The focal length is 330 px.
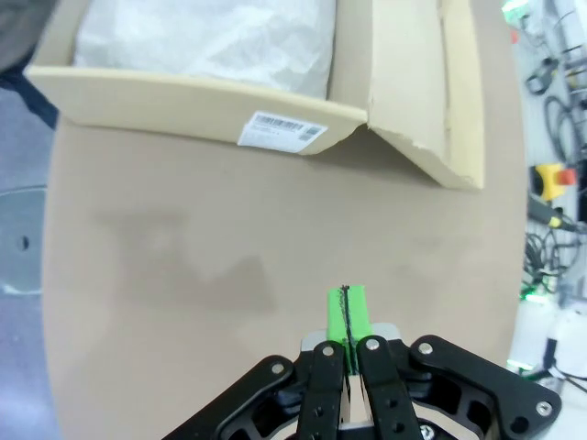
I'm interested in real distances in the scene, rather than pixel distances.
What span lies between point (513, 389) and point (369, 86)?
0.184m

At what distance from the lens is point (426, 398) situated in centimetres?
9.5

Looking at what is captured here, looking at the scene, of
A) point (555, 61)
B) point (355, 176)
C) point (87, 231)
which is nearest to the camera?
point (87, 231)

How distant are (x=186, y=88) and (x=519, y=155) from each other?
0.480 meters

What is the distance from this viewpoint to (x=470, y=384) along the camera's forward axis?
80 mm

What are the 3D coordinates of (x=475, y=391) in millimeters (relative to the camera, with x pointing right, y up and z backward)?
(52, -48, -78)

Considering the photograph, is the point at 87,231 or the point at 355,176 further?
the point at 355,176

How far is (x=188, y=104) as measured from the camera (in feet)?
0.628

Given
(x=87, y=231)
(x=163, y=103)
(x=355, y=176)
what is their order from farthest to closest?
1. (x=355, y=176)
2. (x=87, y=231)
3. (x=163, y=103)

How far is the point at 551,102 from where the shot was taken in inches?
26.38

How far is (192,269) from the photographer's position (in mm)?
277

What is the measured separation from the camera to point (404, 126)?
0.233 meters

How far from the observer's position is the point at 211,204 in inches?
11.10

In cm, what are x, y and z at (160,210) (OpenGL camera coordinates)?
(-11.4, 1.3, -26.8)

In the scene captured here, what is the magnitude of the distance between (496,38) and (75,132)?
59.9 cm

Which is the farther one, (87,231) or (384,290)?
(384,290)

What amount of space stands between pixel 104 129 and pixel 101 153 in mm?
21

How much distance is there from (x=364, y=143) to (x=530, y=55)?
0.721 meters

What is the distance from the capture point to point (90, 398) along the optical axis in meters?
0.243

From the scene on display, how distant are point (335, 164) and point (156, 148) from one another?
0.551 feet

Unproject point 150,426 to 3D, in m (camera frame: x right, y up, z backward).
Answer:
(-0.140, -0.195, -0.261)

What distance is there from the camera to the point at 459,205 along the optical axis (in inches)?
14.77

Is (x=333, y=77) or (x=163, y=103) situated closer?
(x=163, y=103)
